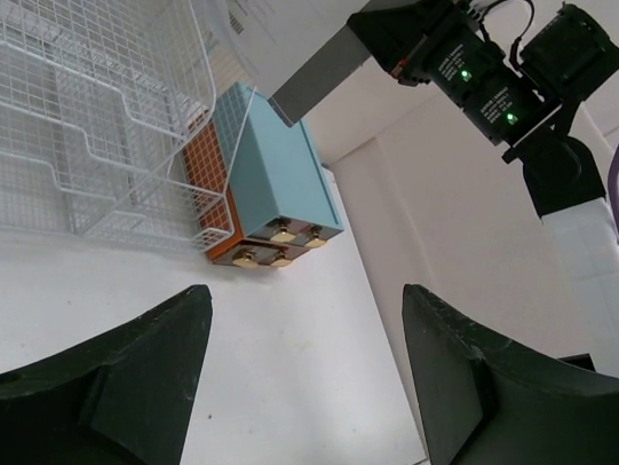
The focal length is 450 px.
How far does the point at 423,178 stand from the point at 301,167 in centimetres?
41.6

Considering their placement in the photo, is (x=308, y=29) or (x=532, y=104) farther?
(x=308, y=29)

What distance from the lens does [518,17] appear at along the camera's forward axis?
88.0 cm

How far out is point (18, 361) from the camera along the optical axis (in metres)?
0.413

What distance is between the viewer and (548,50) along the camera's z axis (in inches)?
14.88

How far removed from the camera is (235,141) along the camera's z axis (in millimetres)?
657

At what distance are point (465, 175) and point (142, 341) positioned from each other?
3.124 feet

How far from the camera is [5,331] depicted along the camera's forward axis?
41.7 cm

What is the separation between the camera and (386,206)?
106.8 cm

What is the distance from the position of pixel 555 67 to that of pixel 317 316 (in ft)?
1.842

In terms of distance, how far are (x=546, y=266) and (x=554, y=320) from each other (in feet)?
0.331

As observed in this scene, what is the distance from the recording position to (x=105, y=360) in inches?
3.34

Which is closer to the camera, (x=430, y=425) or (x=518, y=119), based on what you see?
(x=430, y=425)

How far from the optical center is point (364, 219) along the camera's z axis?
1098mm

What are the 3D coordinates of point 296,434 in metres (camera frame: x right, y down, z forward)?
(-0.018, 0.290, 0.635)

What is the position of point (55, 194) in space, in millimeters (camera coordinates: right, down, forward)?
(-294, -44, 524)

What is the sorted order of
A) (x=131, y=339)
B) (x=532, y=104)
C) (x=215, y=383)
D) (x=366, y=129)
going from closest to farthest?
(x=131, y=339)
(x=532, y=104)
(x=215, y=383)
(x=366, y=129)
